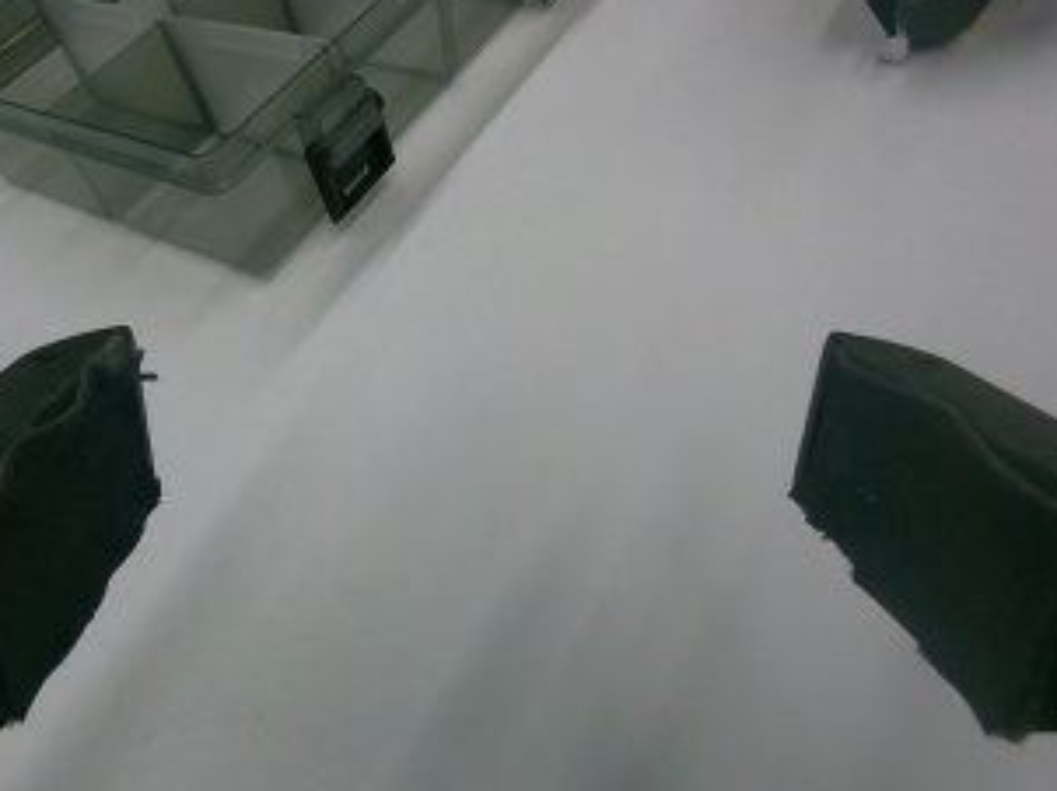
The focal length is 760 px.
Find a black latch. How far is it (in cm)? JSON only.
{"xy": [344, 127], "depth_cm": 19.3}
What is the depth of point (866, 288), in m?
0.170
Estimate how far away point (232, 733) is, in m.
0.138
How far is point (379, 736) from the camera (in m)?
0.133
